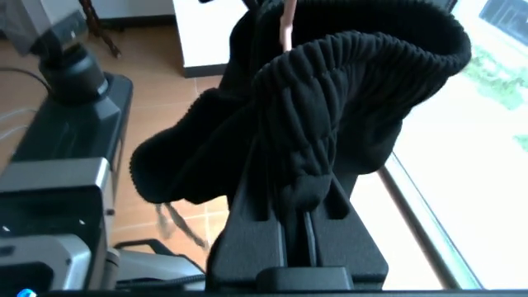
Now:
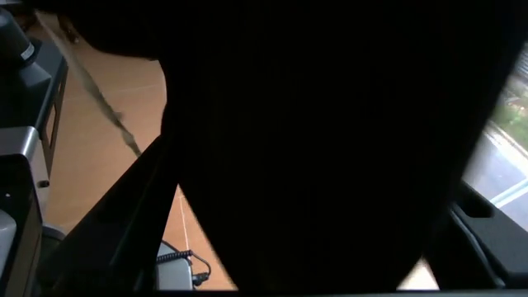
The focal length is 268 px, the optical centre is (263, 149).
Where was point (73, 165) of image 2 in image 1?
hidden
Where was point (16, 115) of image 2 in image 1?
[90, 144]
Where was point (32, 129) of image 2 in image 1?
[104, 160]
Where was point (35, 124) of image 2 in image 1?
[107, 155]
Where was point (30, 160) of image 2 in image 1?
[102, 190]
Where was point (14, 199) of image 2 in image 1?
[87, 227]
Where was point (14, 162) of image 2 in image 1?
[88, 192]
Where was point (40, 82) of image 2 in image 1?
[111, 114]
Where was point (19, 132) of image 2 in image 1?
[94, 163]
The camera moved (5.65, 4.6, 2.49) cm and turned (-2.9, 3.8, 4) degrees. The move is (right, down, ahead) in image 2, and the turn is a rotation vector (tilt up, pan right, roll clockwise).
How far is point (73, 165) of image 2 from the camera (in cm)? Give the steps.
Same point in image 1: hidden, so can't triangulate
Depth ≈ 129.2 cm
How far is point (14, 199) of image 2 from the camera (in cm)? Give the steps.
Same point in image 1: (87, 227)
Lens distortion: too large to triangulate
Depth ≈ 34.8 cm
